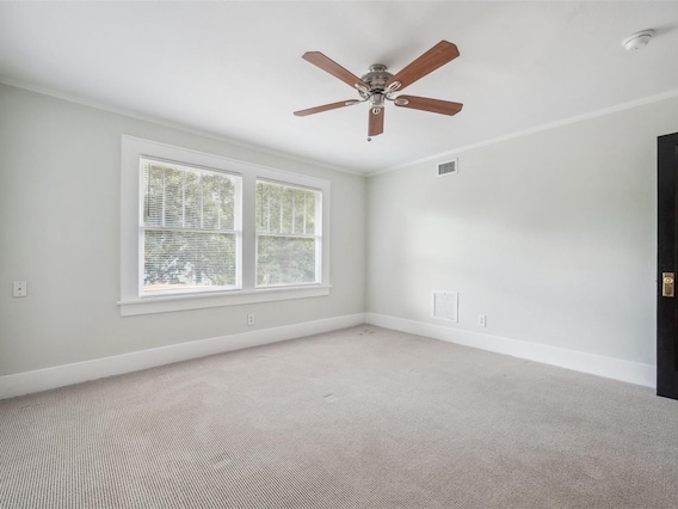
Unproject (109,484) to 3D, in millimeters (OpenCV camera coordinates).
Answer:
(-1164, 1168, 1749)

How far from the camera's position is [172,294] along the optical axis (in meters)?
3.69

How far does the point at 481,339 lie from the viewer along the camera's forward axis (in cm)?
412

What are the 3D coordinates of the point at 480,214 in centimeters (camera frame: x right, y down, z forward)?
(180, -51, 416)

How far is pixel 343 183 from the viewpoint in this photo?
5.40m

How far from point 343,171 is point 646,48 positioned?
378 cm

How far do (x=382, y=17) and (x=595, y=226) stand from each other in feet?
9.33

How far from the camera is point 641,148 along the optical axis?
295 cm

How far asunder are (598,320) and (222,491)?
3.53m

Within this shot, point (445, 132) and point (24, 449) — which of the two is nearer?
point (24, 449)

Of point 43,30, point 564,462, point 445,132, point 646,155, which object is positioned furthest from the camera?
point 445,132

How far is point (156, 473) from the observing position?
71.9 inches

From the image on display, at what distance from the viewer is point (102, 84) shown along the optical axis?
2878 mm

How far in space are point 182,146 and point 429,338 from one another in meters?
3.90

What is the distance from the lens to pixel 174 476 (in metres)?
1.81

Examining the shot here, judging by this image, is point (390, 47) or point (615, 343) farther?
point (615, 343)

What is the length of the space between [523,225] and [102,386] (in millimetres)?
4527

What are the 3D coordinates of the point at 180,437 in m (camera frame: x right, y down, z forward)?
(-1.01, 1.17, 2.18)

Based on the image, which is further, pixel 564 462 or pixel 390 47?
pixel 390 47

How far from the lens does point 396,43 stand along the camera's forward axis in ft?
7.23

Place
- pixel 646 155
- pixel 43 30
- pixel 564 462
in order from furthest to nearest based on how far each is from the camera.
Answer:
pixel 646 155, pixel 43 30, pixel 564 462

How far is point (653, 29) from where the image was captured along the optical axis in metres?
1.99

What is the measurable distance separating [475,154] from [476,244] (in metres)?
1.15
